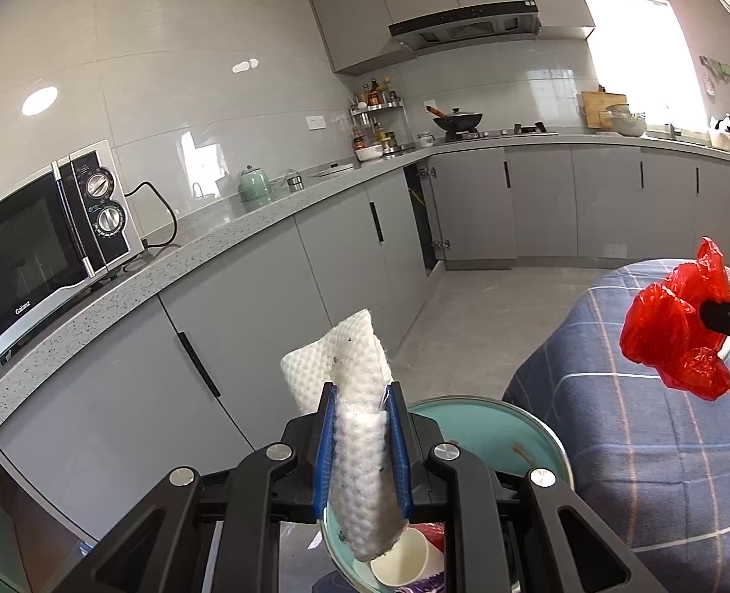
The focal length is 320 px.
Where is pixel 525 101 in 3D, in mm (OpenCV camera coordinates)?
(1093, -1346, 1678)

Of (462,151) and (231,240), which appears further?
(462,151)

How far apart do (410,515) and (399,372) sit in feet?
4.054

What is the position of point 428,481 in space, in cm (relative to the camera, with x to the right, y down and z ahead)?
(1.6, 4.5, 6.7)

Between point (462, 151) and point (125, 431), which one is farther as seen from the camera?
point (462, 151)

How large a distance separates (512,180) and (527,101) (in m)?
0.768

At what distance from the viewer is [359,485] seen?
0.090 meters

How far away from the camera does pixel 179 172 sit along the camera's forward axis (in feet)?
3.302

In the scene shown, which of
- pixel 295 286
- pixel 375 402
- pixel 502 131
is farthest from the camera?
pixel 502 131

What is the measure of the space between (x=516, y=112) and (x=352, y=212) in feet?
5.458

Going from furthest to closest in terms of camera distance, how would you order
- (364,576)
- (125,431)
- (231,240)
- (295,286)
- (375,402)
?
(295,286) → (231,240) → (125,431) → (364,576) → (375,402)

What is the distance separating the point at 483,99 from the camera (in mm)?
1797

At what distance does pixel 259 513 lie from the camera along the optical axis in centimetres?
5.1

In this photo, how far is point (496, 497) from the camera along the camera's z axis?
0.060 meters

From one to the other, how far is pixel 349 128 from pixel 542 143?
1274 mm

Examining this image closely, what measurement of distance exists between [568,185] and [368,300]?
4.269 ft

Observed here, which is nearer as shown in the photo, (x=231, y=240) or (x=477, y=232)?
(x=231, y=240)

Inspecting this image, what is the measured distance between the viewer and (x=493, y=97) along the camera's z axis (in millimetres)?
1760

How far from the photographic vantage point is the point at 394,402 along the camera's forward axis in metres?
0.104

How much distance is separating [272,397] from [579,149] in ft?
5.867

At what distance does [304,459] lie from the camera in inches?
2.92

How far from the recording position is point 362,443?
0.098 metres

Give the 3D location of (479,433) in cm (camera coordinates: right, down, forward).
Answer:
(12.7, 14.9, 31.0)
